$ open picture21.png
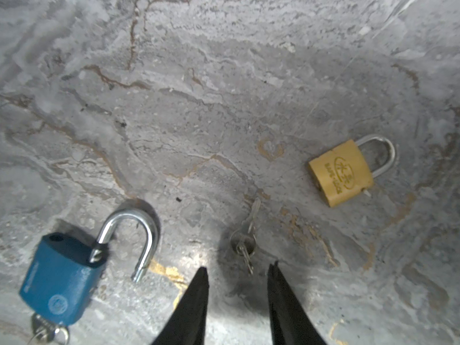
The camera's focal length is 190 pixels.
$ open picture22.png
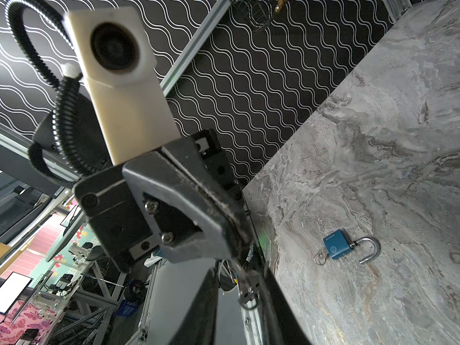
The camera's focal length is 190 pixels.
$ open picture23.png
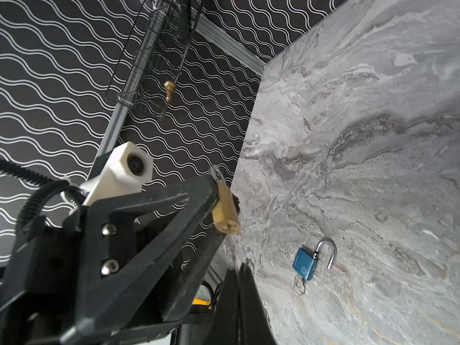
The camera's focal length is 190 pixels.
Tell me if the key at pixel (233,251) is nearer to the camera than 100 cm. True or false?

true

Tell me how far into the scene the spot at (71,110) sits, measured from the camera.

approximately 52.5 cm

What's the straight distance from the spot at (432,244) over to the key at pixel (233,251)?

approximately 42.0 cm

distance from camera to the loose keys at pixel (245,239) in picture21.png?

approximately 11.0 cm

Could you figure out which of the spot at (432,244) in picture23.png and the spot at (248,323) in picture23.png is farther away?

the spot at (432,244) in picture23.png

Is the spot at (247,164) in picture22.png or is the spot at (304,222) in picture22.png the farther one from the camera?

the spot at (247,164) in picture22.png

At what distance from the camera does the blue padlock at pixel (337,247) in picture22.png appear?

approximately 31.6 cm

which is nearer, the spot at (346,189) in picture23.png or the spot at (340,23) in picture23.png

the spot at (346,189) in picture23.png

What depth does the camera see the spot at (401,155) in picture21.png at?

approximately 9.7 cm

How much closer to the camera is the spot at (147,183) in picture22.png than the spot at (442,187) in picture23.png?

11.0 cm

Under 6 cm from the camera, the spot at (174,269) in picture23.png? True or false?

false

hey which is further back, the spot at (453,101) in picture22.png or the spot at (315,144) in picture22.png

the spot at (315,144) in picture22.png

